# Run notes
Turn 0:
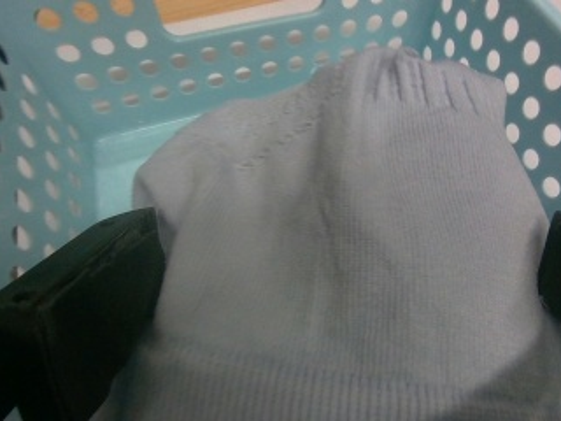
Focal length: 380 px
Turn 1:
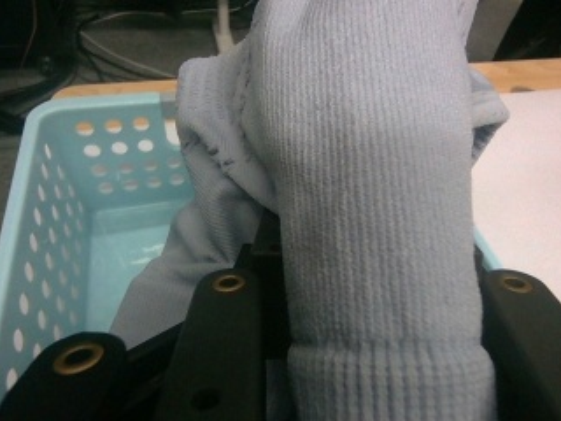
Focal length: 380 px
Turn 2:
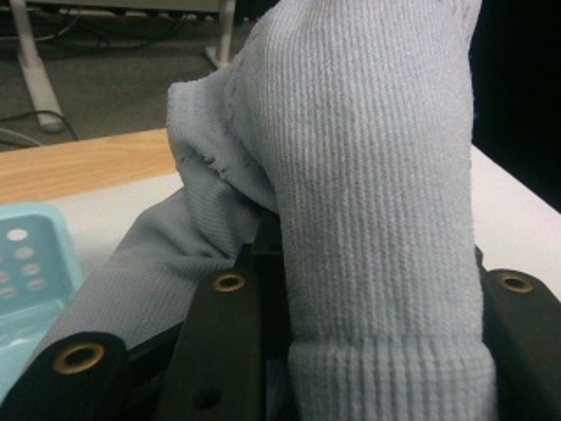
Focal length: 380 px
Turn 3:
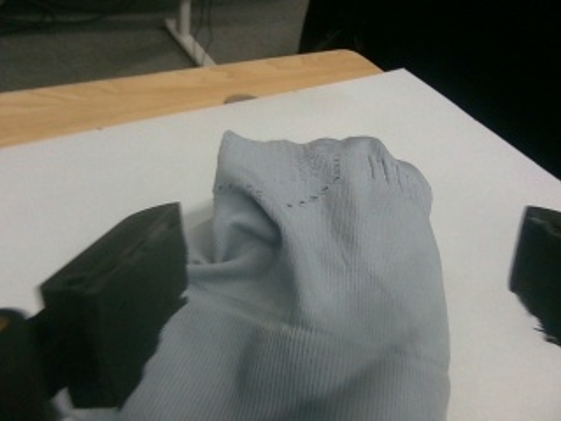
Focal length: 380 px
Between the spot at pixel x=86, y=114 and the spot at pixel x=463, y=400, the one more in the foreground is the spot at pixel x=463, y=400.
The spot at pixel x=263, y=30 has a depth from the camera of 1.951 m.
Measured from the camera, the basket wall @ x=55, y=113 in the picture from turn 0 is 0.186 m away.
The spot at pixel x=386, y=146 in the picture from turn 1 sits 0.064 m from the camera.
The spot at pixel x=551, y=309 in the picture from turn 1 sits 0.064 m from the camera.
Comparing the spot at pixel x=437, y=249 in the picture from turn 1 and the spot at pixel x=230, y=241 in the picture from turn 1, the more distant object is the spot at pixel x=230, y=241 in the picture from turn 1.
